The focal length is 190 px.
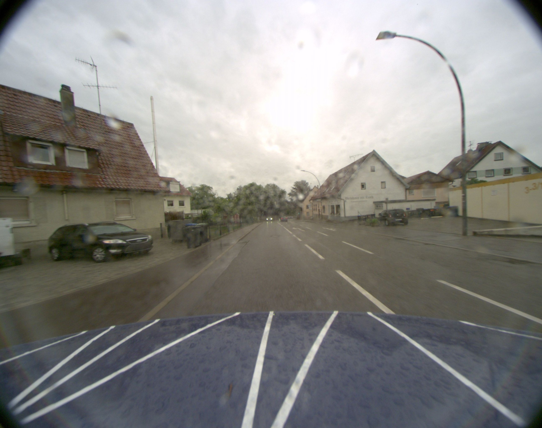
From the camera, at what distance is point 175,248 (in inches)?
385

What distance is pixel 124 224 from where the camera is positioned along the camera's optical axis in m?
12.0

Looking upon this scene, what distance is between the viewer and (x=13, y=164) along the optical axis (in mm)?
8915

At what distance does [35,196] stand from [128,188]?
3.75m

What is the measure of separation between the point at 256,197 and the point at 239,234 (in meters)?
65.0

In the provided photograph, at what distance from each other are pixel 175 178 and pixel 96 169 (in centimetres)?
2728

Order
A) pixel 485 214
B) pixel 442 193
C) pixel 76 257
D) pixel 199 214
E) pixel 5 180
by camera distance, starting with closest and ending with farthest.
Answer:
1. pixel 76 257
2. pixel 5 180
3. pixel 485 214
4. pixel 442 193
5. pixel 199 214

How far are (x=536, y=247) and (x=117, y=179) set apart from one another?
798 inches

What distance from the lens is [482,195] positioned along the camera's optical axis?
15.6 meters

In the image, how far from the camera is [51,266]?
7.48 meters

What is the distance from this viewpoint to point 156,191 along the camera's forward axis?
1318cm

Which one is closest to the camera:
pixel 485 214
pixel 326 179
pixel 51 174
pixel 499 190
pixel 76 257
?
pixel 76 257

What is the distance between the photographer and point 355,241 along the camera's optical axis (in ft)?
35.5

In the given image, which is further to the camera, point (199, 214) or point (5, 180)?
point (199, 214)

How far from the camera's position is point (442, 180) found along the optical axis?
2773 cm

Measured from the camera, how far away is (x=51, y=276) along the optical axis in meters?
5.90

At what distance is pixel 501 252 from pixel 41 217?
19.4m

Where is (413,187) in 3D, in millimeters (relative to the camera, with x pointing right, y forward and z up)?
(21396, 28728, 4284)

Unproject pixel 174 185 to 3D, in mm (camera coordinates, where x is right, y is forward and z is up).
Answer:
(-16602, 32488, 5226)

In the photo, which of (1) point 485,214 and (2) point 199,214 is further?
(2) point 199,214

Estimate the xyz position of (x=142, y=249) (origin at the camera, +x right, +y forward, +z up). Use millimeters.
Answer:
(-5036, 7380, -1275)

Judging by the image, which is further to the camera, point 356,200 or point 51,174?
point 356,200

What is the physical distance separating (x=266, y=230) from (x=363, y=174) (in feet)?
62.6
